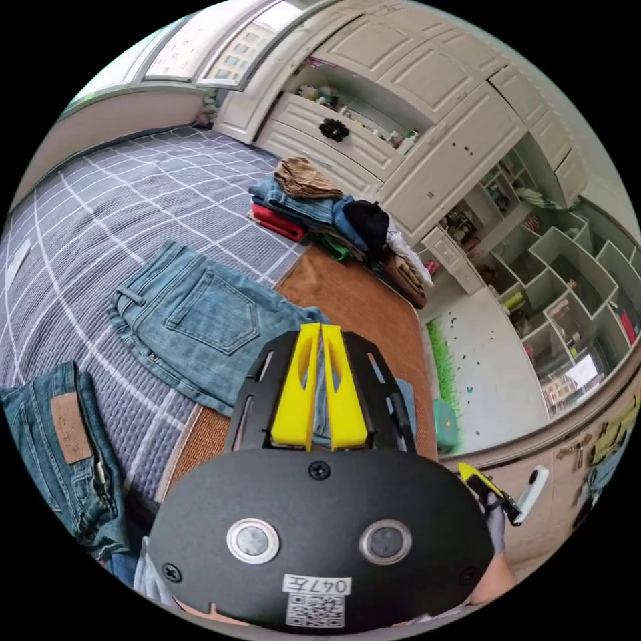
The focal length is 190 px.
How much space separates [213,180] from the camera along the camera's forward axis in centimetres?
75.7

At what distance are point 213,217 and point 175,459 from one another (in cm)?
81.7

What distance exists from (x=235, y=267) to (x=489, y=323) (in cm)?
246.1

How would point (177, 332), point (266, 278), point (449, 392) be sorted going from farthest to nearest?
point (449, 392) > point (266, 278) > point (177, 332)

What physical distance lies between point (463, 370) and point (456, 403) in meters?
0.386

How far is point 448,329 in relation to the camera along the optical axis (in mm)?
2148

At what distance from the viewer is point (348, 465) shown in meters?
0.048

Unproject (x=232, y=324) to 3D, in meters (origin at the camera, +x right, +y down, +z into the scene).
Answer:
(-0.208, -0.002, 0.411)

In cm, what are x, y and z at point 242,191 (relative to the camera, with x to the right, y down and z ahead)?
(-44.1, -74.3, 83.8)

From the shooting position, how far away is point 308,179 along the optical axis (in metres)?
0.786

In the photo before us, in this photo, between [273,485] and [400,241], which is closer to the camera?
[273,485]

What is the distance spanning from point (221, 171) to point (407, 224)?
1.677 m

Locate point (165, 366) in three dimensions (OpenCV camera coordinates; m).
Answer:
(-0.307, 0.082, 0.287)

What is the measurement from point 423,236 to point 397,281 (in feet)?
3.350

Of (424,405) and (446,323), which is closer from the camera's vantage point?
(424,405)

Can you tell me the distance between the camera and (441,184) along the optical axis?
123.0cm

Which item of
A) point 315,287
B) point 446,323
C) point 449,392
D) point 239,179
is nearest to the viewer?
point 315,287

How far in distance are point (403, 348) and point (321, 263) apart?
57.0cm

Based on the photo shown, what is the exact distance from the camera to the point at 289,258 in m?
0.744

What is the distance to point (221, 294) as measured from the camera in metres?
0.432

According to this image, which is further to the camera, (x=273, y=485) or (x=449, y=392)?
(x=449, y=392)

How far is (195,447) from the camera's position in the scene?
0.866ft

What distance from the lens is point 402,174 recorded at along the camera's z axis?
1.271 m
